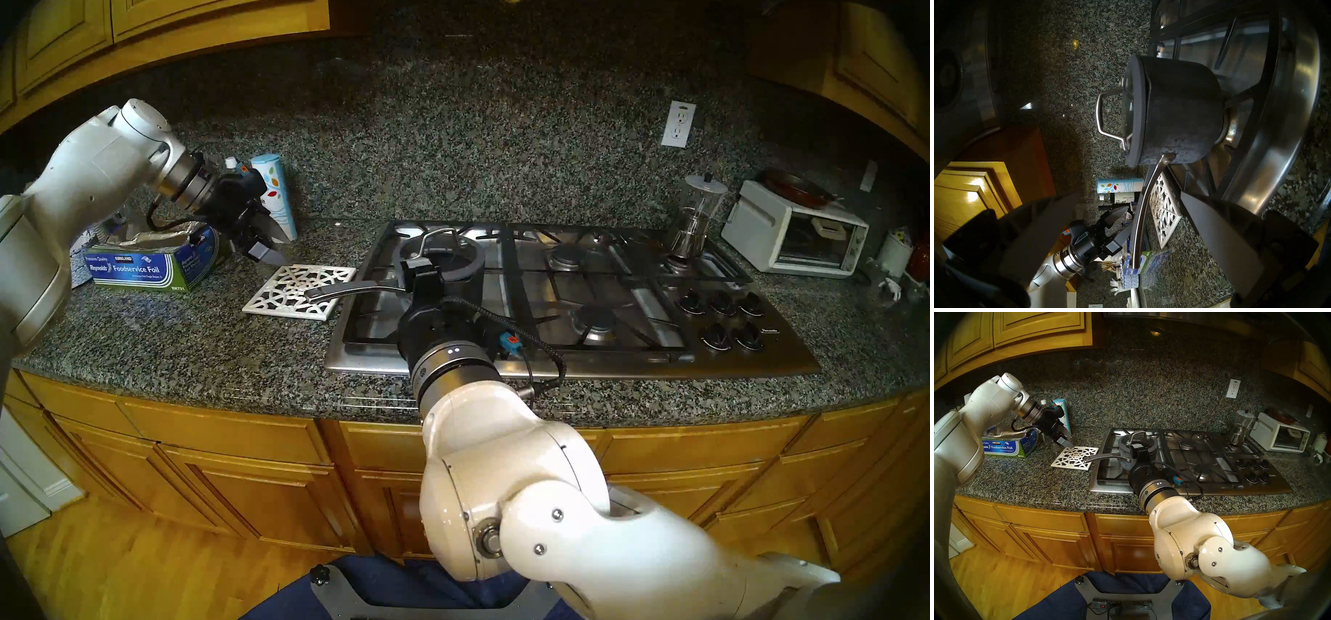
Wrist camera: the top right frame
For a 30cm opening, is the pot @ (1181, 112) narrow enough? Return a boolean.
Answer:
True
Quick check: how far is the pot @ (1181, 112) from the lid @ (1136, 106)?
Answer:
4.5cm
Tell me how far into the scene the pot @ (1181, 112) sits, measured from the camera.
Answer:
14.8cm
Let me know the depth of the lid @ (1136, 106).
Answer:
14.8cm
